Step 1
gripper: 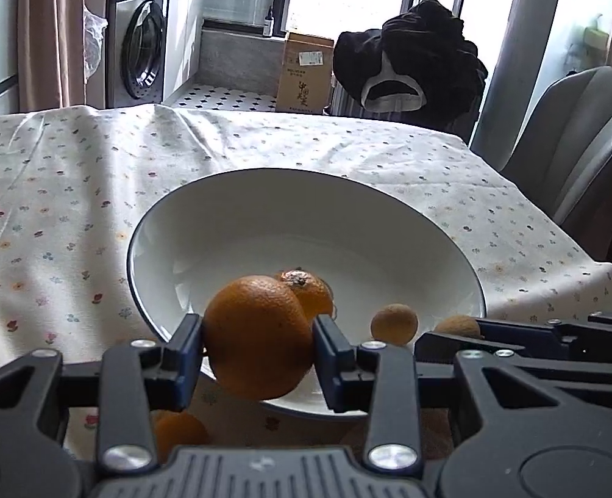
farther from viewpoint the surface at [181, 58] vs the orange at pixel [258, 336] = the surface at [181, 58]
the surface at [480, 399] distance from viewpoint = 78 millimeters
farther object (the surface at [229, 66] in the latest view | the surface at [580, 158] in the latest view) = the surface at [229, 66] in the latest view
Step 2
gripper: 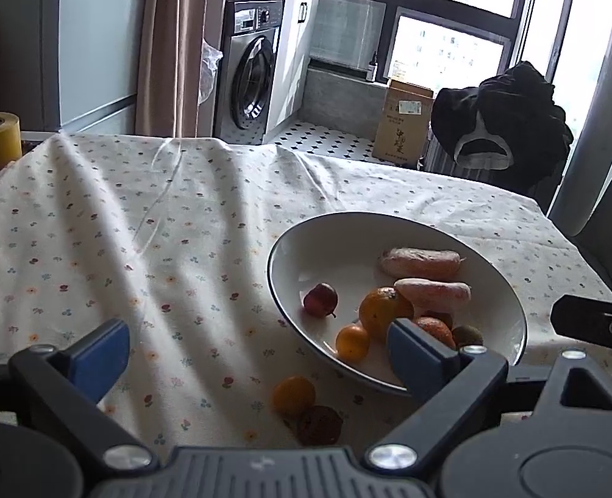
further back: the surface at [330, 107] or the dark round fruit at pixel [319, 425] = the surface at [330, 107]
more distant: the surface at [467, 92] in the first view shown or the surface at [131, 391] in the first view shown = the surface at [467, 92] in the first view shown
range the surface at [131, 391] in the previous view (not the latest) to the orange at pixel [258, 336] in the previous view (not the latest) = 54 millimeters
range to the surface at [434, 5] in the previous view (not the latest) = 1126 millimeters
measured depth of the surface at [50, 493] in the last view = 47 millimeters
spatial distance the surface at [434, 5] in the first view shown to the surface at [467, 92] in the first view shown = 273 millimeters
